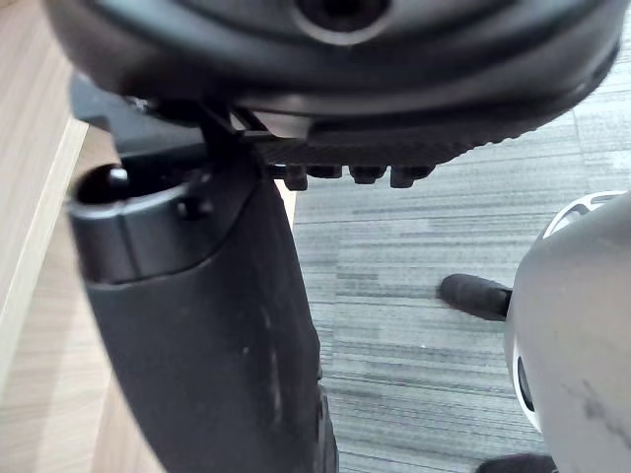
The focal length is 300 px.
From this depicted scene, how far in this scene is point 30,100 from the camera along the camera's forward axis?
1.164 feet

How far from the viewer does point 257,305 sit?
0.201 feet

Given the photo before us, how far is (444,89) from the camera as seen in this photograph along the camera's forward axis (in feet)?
0.157

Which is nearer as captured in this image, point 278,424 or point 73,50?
point 73,50

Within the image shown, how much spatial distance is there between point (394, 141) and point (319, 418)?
0.274ft

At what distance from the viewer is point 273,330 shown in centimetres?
6.6

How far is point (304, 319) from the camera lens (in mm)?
84

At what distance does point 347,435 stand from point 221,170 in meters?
0.627

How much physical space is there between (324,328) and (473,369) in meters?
0.281

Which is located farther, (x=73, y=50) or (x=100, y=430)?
(x=100, y=430)

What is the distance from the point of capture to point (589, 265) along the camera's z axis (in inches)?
3.99

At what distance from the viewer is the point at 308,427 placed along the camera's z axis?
81 mm

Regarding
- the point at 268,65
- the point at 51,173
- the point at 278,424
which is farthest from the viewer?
the point at 51,173

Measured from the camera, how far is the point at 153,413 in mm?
62

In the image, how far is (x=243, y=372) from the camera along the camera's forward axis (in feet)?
0.201

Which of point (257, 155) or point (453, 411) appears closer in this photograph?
point (257, 155)

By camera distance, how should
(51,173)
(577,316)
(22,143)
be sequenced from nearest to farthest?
(577,316)
(51,173)
(22,143)

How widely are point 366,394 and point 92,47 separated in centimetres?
61.9

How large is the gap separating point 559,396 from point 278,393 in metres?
0.110

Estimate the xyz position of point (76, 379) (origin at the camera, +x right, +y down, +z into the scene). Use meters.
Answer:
(-0.473, 0.267, 0.569)

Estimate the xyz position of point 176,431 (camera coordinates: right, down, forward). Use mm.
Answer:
(-31, 41, 64)

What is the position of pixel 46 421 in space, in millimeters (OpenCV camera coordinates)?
(-482, 316, 509)

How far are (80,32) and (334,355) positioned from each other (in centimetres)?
61.7
